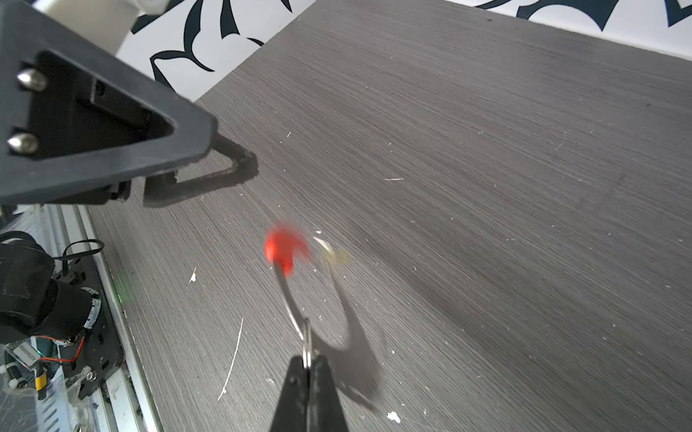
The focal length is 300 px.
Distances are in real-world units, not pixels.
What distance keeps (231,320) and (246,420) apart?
3.82 inches

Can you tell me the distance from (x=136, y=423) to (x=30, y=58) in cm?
36.7

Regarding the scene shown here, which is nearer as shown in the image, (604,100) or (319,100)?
(604,100)

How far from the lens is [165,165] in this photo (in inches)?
4.16

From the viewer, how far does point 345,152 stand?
43.2 cm

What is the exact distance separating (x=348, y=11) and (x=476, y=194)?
46.2 centimetres

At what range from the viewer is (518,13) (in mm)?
522

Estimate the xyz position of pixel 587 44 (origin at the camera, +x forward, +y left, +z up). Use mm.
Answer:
(446, -325, 221)

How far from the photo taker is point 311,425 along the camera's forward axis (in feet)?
0.237

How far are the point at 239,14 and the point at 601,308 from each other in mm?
730

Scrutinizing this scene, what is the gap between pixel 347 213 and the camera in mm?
386

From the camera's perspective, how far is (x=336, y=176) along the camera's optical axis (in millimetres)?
416

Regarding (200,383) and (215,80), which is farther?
(215,80)

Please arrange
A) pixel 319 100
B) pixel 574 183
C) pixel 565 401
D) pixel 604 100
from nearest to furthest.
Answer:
pixel 565 401, pixel 574 183, pixel 604 100, pixel 319 100

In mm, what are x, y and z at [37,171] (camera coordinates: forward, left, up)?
(89, 105, 14)

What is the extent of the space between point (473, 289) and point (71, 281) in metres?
0.532

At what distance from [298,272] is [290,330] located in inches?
2.43

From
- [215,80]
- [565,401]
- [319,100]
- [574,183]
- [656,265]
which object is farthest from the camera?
[215,80]

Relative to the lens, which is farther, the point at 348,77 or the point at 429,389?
the point at 348,77

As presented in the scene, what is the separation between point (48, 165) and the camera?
0.296ft

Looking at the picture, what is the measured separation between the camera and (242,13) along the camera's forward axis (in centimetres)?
60.7

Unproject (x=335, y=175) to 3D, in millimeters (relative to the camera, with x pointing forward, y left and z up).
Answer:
(418, 18, 54)

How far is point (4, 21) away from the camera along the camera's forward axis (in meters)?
0.081
